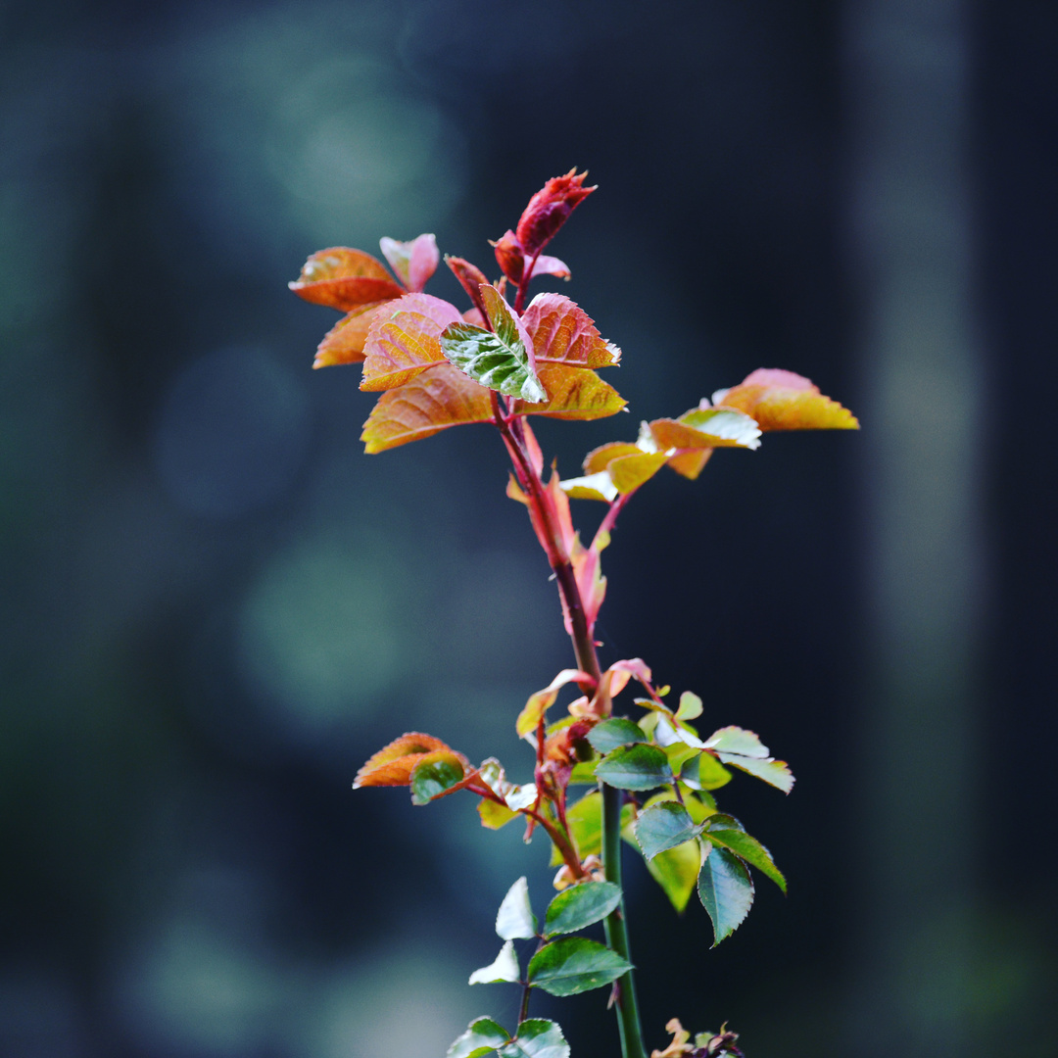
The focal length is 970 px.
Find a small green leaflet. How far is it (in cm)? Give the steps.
Pixel: (495, 352)
Edges: (465, 322), (539, 402)
Size in pixels = √((539 - 465)² + (402 - 322)²) = 109 px
True size ≈ 1.8 cm
Distance = focal length × true size / size in pixels = 970 × 1.8 / 109 = 16.0 cm
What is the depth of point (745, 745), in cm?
19.2
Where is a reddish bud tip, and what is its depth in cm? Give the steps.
Pixel: (551, 210)
Edges: (521, 248), (585, 171)
Size in pixels = √((585 - 521)² + (248 - 171)²) = 100 px
True size ≈ 1.8 cm
Distance = focal length × true size / size in pixels = 970 × 1.8 / 100 = 17.5 cm
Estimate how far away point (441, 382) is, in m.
0.183
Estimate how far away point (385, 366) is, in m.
0.175
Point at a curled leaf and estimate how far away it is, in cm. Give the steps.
Pixel: (785, 402)
Edges: (713, 394), (858, 422)
Size in pixels = √((858 - 713)² + (422 - 394)²) = 148 px
True size ≈ 3.2 cm
Distance = focal length × true size / size in pixels = 970 × 3.2 / 148 = 21.0 cm
